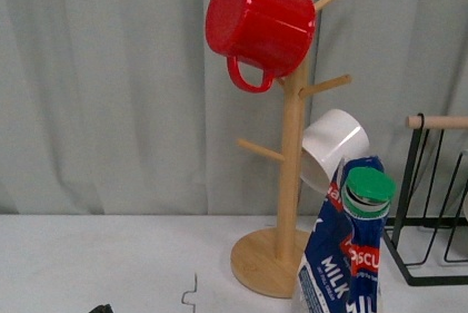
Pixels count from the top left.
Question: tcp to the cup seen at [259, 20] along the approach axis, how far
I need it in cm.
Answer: 29.5 centimetres.

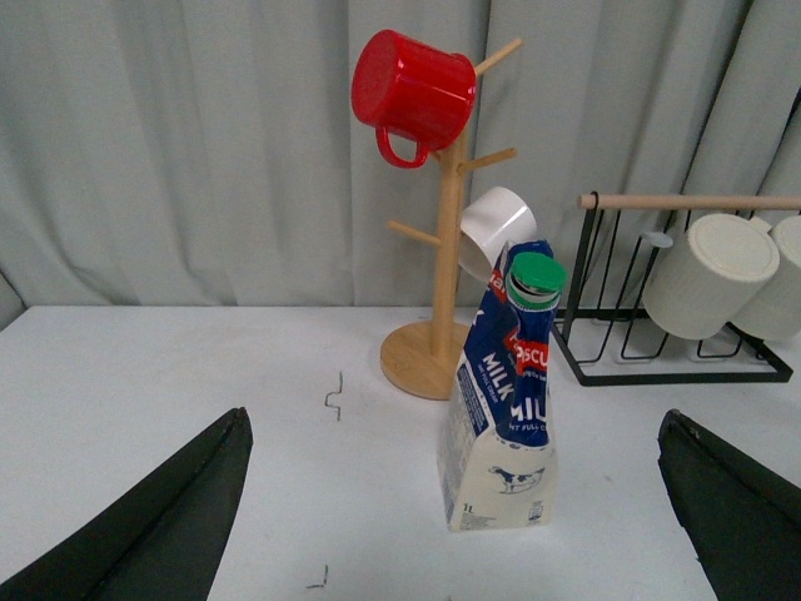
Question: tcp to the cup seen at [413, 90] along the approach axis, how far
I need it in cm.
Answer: 29.4 centimetres.

